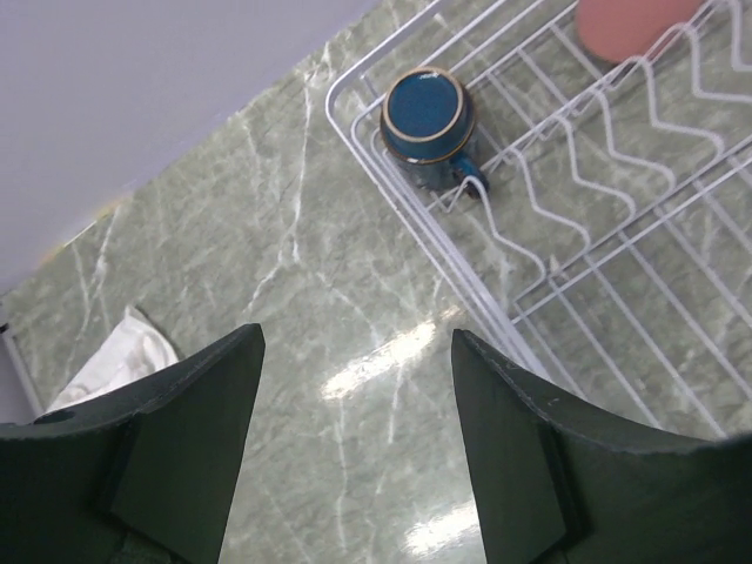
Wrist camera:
lateral correction for the navy cup at [427, 123] - 3.6 cm to the right
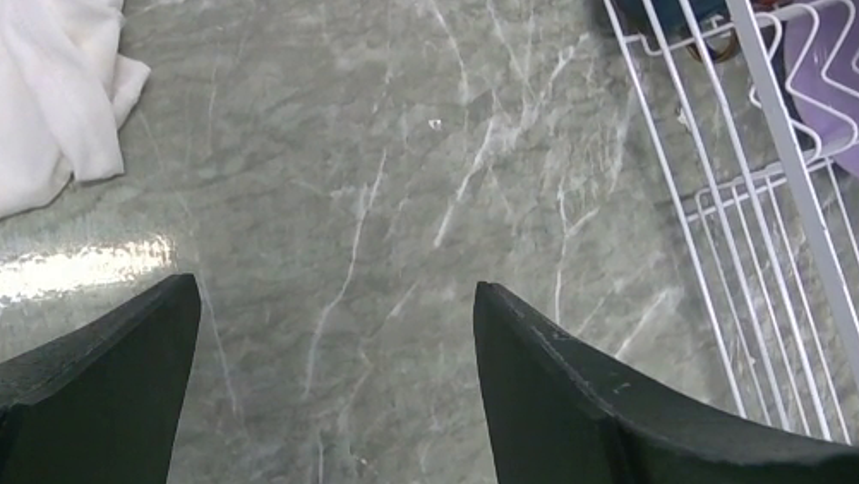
lateral correction for the dish rack at [822, 248] - 21.3 cm to the right
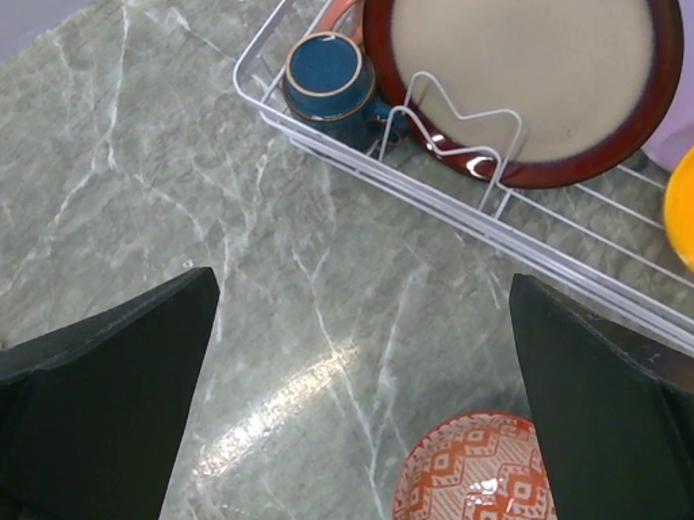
lateral correction for the dark-red-rimmed plate at [536, 3] - 9.4 cm to the right
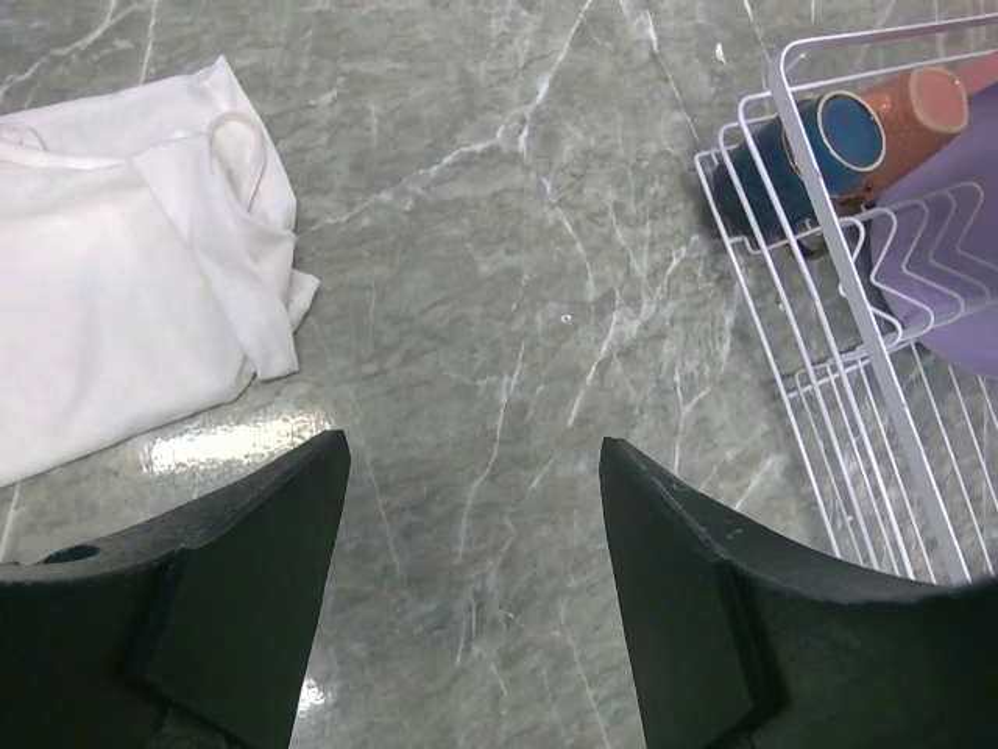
lateral correction for the lavender plate at [937, 266] - 29.7 cm to the right
